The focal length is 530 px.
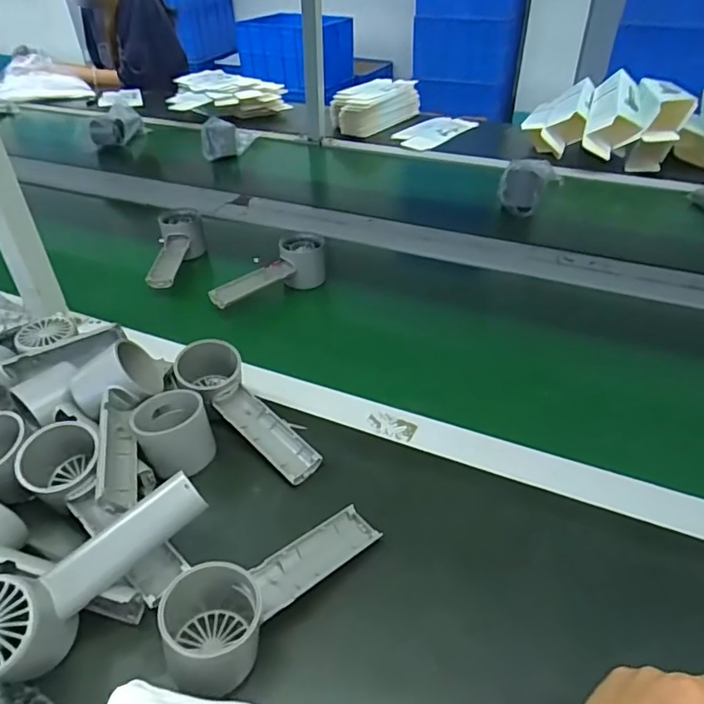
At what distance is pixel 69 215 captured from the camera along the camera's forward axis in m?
0.85

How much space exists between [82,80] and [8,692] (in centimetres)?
185.0

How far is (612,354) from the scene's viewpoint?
84.1cm

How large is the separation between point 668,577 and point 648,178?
0.88 meters

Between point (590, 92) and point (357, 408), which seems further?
point (590, 92)

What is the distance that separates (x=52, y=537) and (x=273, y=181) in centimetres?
97.4

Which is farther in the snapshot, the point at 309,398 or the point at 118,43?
the point at 118,43

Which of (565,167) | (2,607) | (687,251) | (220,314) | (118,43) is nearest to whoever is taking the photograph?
(2,607)

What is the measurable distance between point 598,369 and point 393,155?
2.070 feet

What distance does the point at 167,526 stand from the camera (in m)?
0.35

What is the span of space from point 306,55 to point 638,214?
730 millimetres

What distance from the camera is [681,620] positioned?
35.5 cm

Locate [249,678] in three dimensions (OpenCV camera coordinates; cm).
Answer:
(-6.3, 20.2, 32.7)

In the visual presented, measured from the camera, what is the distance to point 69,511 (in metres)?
0.39

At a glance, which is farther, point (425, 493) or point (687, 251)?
point (687, 251)

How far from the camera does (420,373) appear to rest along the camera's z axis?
1.20m

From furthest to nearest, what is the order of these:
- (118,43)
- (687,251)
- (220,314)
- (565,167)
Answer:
(118,43), (565,167), (687,251), (220,314)

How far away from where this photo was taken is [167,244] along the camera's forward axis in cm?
72.0

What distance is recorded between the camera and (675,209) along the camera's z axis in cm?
94.7

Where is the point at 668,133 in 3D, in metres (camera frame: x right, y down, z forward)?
(0.575, -0.397, 0.960)

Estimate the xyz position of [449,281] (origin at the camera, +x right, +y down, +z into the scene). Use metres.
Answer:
(0.196, -0.141, 1.062)

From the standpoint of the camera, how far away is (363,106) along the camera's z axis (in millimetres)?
1155

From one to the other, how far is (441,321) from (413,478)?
2.349 feet
